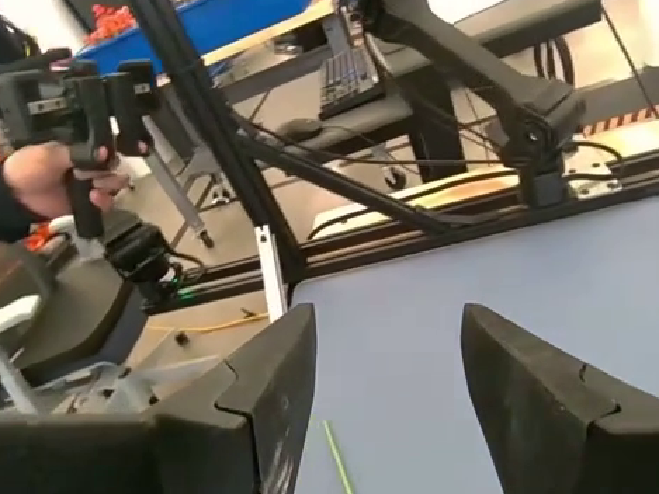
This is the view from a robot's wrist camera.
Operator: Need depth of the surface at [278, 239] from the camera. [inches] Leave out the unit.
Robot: 25.2
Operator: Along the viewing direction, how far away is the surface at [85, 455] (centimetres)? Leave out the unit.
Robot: 3.5
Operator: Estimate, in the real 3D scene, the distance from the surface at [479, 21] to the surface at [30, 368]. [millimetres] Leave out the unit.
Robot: 1501
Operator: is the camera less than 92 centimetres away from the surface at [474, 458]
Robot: yep
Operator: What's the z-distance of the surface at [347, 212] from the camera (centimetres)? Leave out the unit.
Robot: 77.0
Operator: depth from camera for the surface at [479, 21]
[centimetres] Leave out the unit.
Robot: 88.1
